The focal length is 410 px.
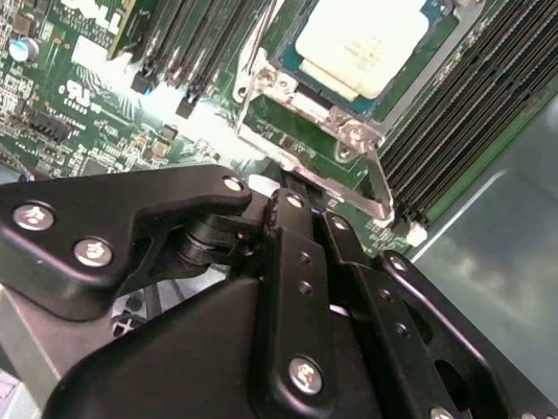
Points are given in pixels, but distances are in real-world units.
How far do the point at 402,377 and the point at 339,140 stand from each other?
140 mm

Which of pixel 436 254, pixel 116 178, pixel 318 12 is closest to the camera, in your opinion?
pixel 116 178

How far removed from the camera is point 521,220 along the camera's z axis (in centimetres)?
17.7

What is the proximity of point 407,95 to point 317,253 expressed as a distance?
118mm

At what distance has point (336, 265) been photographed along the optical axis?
11.0 cm

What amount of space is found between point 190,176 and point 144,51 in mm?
90

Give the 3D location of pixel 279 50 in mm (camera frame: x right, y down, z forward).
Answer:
(0, -68, 174)

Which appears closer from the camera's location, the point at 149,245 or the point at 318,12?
the point at 149,245

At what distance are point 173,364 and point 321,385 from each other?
0.074ft

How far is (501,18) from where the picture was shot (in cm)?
17.2

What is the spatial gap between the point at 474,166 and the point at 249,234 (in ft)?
0.452

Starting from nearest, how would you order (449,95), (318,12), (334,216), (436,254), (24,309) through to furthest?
(24,309), (334,216), (318,12), (449,95), (436,254)

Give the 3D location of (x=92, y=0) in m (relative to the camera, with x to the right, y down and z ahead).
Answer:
(-0.078, -0.088, 0.166)

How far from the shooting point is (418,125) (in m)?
0.193

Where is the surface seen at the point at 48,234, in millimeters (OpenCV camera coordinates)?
(-38, 4, 66)

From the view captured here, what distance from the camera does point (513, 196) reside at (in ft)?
0.613

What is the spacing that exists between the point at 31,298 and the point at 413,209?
180 mm

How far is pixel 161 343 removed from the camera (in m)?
0.064

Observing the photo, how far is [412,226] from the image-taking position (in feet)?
0.680

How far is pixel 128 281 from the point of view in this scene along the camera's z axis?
9.6 cm

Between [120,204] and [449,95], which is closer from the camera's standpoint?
[120,204]

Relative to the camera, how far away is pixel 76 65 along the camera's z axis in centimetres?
17.9

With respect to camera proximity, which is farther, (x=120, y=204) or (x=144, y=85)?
(x=144, y=85)
